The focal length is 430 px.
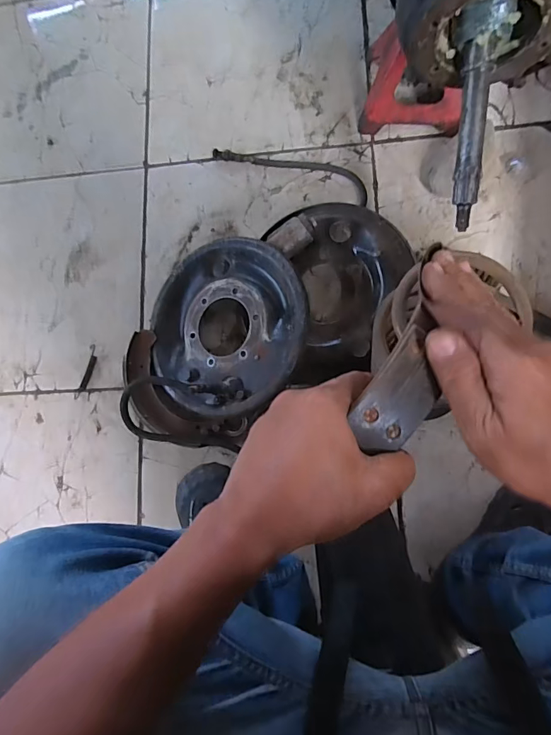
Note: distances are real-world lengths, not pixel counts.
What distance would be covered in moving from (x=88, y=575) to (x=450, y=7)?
0.55m

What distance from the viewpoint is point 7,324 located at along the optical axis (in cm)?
76.3

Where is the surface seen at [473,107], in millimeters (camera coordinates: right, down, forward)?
(207, -272, 454)

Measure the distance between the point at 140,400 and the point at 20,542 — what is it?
1.314ft

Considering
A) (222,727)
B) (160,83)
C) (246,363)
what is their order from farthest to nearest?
(160,83) → (246,363) → (222,727)

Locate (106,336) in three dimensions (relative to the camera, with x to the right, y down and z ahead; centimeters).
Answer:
(-28.8, -5.3, 74.1)

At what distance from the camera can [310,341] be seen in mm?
668

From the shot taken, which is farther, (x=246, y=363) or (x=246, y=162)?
(x=246, y=162)

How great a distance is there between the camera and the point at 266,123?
760 mm

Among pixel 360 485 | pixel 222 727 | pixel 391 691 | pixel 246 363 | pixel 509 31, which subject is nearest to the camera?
pixel 360 485

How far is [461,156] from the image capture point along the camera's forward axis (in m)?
0.47

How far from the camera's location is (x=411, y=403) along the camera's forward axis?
0.25 meters

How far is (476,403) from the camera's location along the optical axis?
230mm

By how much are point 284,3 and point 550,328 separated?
2.406 ft

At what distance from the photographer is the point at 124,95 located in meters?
0.80

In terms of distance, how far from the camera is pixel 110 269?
0.76m

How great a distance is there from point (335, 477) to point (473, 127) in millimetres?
426

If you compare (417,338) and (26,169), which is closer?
(417,338)

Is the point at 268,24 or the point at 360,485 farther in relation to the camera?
the point at 268,24

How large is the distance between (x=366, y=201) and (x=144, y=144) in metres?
0.41

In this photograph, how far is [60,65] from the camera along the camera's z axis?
817mm

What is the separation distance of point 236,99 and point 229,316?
0.39m

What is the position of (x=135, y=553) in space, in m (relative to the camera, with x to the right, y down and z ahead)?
(-0.108, 0.144, 0.336)
